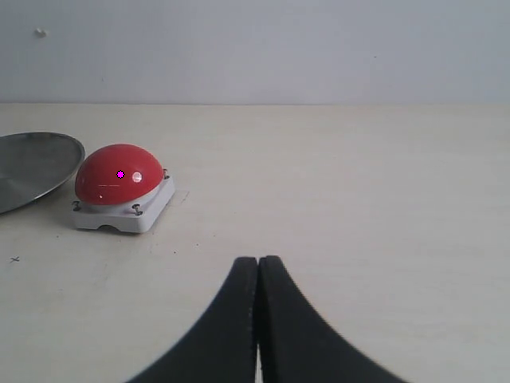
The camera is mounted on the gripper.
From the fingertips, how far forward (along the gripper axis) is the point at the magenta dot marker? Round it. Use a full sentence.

The approach-axis offset between the TCP and the point at the magenta dot marker is 27cm.

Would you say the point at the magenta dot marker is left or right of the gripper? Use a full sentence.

With respect to the fingers, the point at the magenta dot marker is located on the left.

